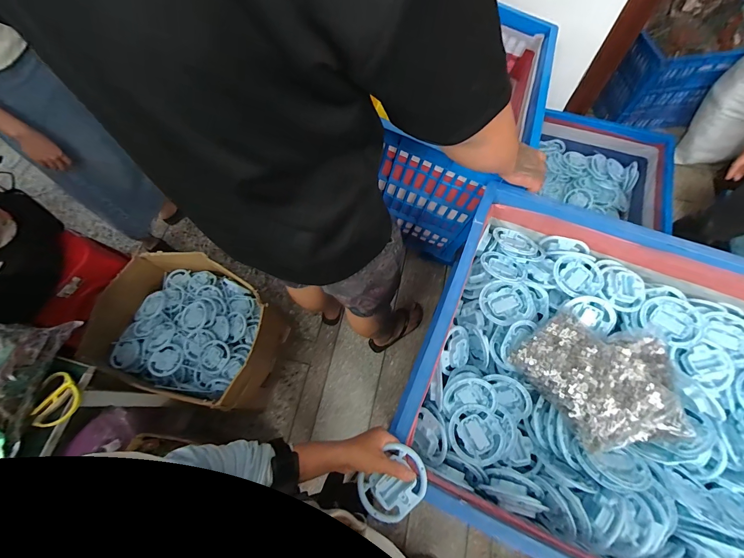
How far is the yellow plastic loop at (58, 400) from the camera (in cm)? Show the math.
Edge pixels: (56, 372), (56, 426)
True span ≈ 10.7 cm
Span in the image = 426 − 372 = 54 px
Focal length ≈ 330 px
Depth = focal length × true span / span in the image = 330 × 10.7 / 54 = 65.4 cm
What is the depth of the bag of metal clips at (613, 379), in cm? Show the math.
Edge pixels: (561, 308), (676, 440)
True span ≈ 33.0 cm
Span in the image = √((676 − 561)² + (440 − 308)²) = 175 px
Depth = focal length × true span / span in the image = 330 × 33.0 / 175 = 62.2 cm
